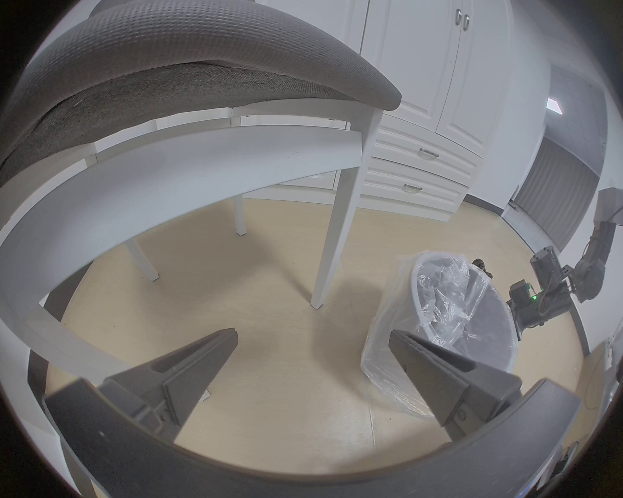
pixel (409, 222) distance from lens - 0.812 m.
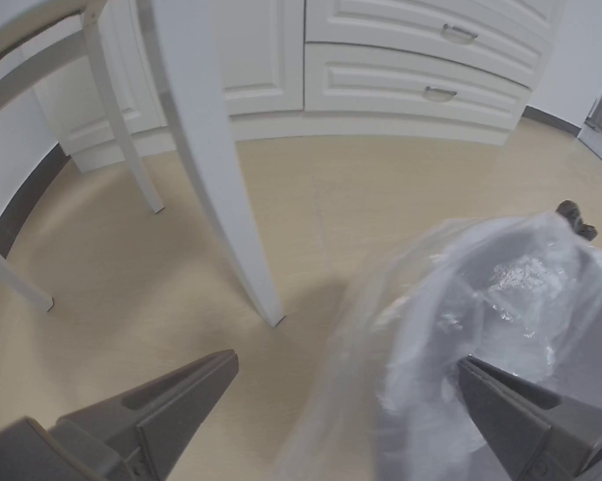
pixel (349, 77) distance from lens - 0.505 m.
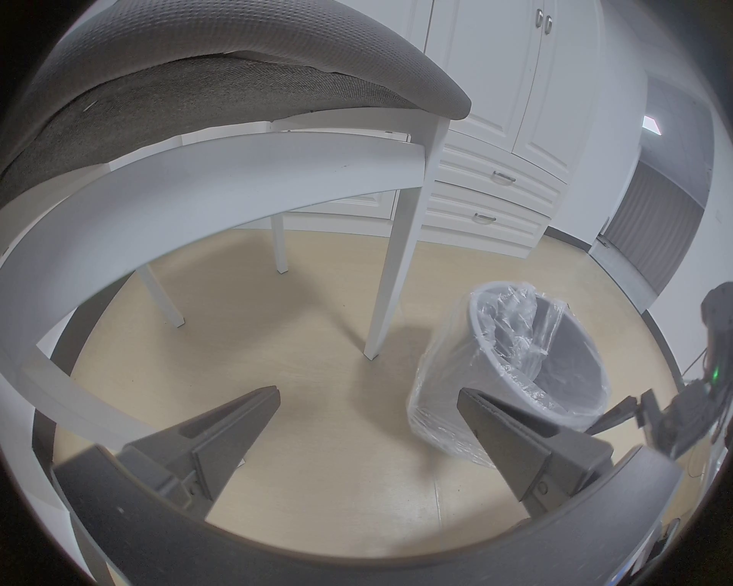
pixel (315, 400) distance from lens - 0.336 m.
